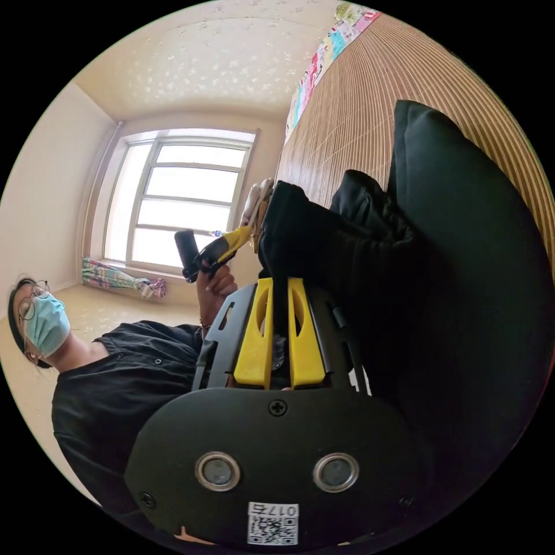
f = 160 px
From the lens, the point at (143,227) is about 1.77 m away.
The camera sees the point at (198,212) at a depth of 1.87 m.
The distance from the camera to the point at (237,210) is 1.80 m.
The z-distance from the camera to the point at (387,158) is 0.15 m.
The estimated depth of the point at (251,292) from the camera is 0.10 m.
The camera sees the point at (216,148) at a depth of 1.72 m.
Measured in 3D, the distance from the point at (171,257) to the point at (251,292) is 2.34 m.
